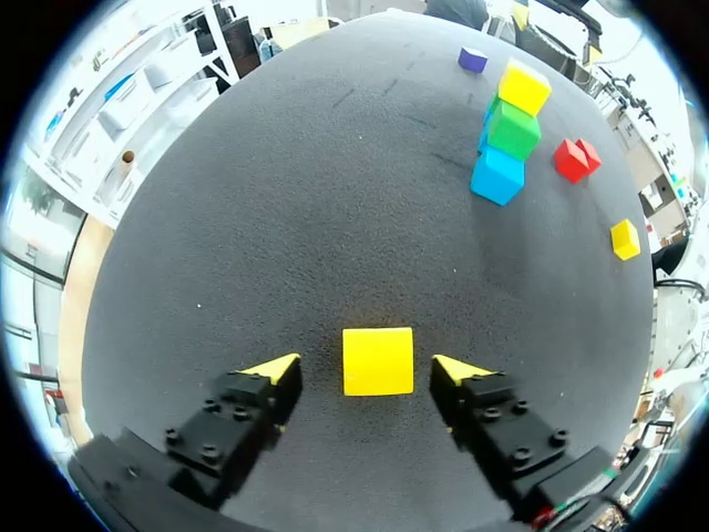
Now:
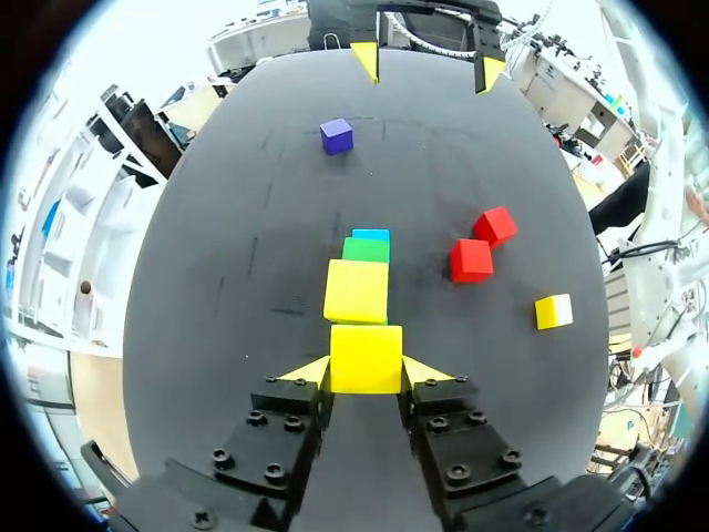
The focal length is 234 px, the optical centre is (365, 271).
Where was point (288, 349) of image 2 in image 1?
[413, 144]
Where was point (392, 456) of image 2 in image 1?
[501, 304]
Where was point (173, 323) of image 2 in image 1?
[270, 108]
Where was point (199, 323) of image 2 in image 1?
[309, 109]
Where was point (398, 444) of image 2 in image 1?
[510, 289]
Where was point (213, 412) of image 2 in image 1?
[269, 185]
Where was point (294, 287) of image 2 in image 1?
[430, 111]
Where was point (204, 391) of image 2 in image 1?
[273, 162]
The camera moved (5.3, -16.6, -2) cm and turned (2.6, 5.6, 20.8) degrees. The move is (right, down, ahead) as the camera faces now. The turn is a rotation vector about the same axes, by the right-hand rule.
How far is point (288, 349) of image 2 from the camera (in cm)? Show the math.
In image 1: (413, 144)
Lens distortion: too large to triangulate
Depth by eye: about 18.9 cm
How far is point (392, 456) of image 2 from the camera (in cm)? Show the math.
In image 1: (501, 304)
Lens distortion: too large to triangulate
Depth by eye: about 15.7 cm
